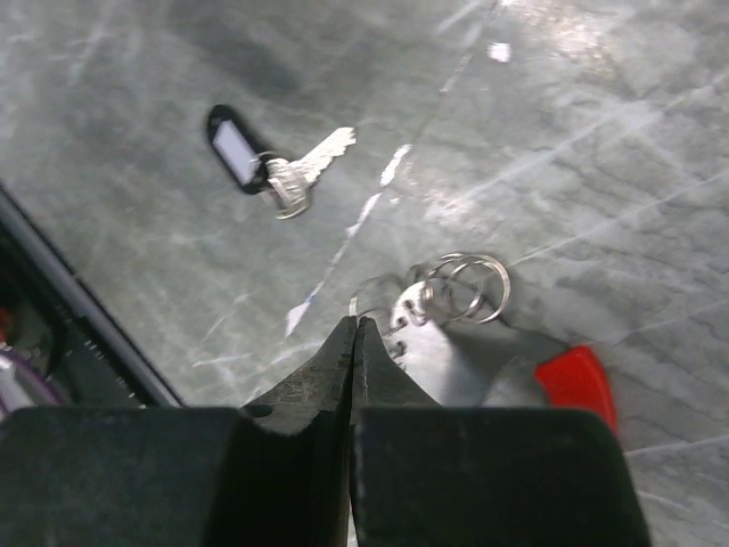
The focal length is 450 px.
Input: you're the gripper. is the small silvery key at column 259, row 170 less than 0.043 metres from your fingertips? Yes or no?
Output: No
